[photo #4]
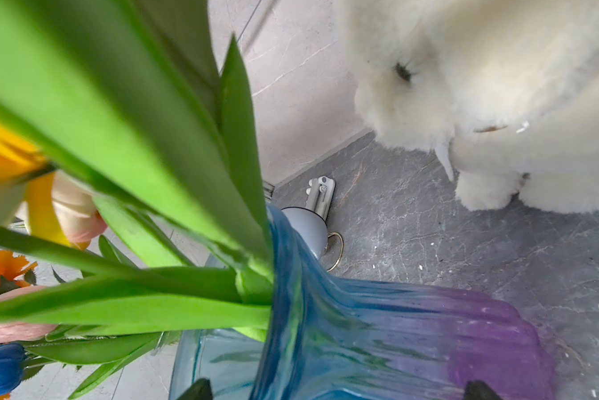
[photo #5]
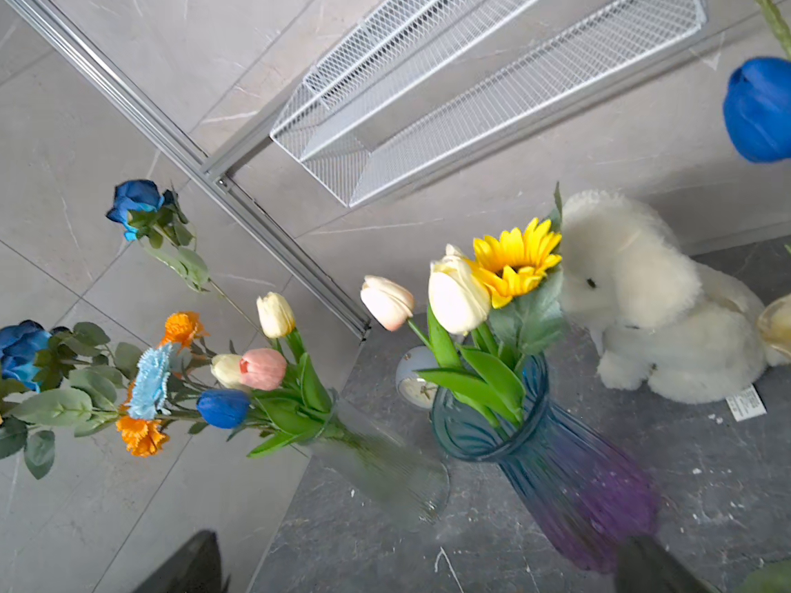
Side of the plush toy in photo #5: right.
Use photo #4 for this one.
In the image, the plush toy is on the right.
